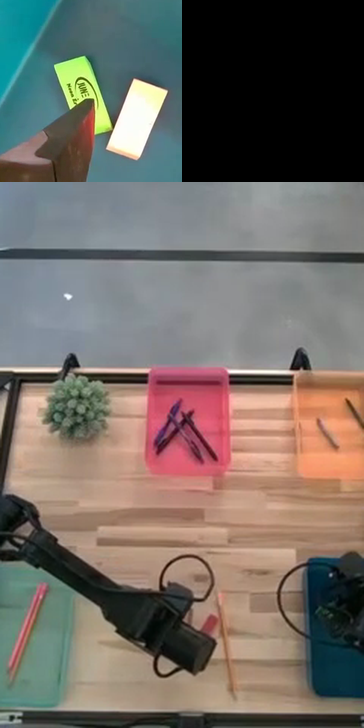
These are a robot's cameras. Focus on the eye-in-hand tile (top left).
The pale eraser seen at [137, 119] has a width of 0.8 in.
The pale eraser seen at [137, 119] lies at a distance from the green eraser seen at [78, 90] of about 1.5 in.
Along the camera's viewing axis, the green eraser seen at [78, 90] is 5.7 in out.
